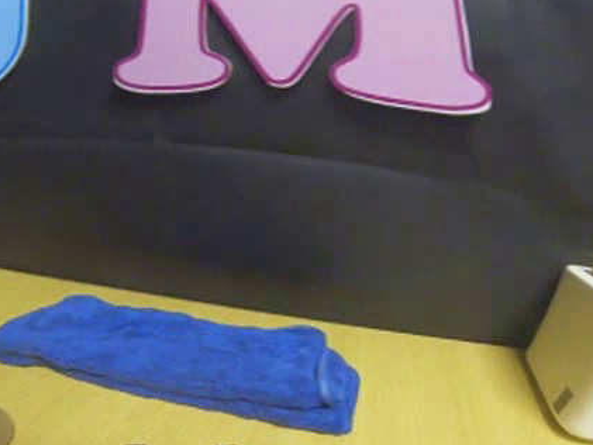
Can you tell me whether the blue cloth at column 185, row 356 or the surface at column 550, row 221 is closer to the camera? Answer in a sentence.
The blue cloth at column 185, row 356 is nearer the lens.
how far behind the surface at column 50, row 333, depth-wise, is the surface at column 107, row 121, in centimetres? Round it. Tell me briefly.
8 cm, approximately.
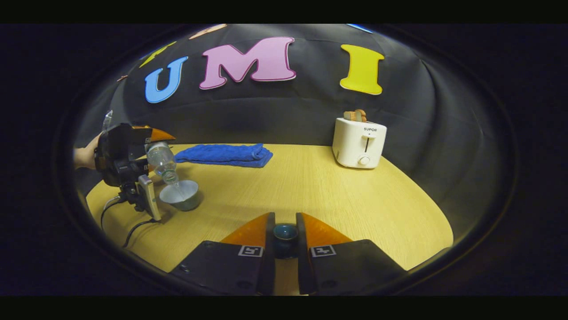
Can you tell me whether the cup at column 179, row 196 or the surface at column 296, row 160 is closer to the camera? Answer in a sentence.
The cup at column 179, row 196 is nearer the lens.
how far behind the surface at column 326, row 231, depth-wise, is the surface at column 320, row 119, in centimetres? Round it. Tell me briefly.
40 cm, approximately.
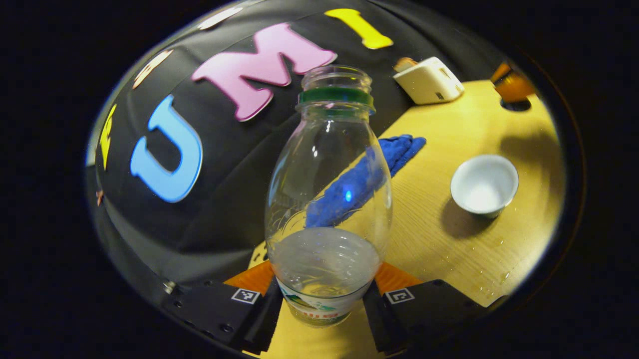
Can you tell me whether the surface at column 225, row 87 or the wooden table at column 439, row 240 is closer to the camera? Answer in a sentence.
The wooden table at column 439, row 240 is nearer the lens.
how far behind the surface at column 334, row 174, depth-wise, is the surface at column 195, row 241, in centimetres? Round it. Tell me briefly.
41 cm, approximately.
